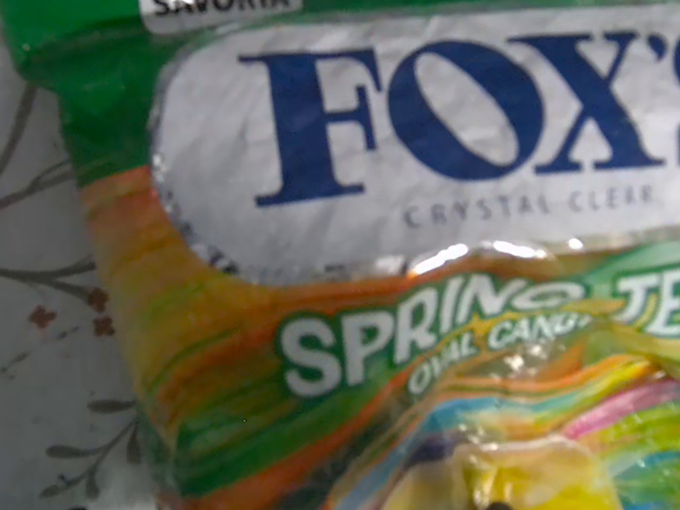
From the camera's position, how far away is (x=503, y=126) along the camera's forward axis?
74 millimetres

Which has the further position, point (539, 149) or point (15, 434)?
point (15, 434)

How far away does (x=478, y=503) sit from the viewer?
8.6 centimetres

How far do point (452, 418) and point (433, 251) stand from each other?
0.024 meters

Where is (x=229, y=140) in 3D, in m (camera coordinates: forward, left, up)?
(0.067, 0.014, 0.013)

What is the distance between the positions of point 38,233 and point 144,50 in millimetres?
38

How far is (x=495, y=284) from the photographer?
0.250 feet

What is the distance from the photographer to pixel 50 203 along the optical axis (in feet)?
0.292

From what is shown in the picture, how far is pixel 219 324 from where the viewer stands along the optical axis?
2.74 inches

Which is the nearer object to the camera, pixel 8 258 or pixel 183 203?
pixel 183 203

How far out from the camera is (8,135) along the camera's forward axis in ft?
0.275

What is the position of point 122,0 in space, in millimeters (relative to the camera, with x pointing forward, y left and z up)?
(74, 31, 34)

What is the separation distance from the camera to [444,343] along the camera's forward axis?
0.077m

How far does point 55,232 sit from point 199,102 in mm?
42

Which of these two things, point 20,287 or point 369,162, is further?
point 20,287

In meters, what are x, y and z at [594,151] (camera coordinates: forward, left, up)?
(0.078, -0.034, 0.013)

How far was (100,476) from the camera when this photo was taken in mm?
106

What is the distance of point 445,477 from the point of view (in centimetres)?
8.3

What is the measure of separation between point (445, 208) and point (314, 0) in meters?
0.034

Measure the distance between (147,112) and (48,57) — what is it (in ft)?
0.069
